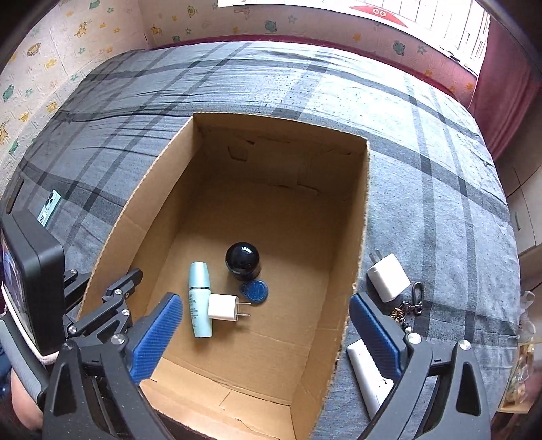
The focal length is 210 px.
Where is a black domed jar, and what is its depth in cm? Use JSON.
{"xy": [242, 260], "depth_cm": 21.8}
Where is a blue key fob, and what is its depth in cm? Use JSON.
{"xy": [254, 290], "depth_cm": 23.5}
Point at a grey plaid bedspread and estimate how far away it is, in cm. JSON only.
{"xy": [304, 85], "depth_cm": 42.4}
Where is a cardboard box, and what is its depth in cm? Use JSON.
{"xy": [359, 237], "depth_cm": 15.4}
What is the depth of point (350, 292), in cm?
14.3
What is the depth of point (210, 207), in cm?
28.9
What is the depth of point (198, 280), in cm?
22.3
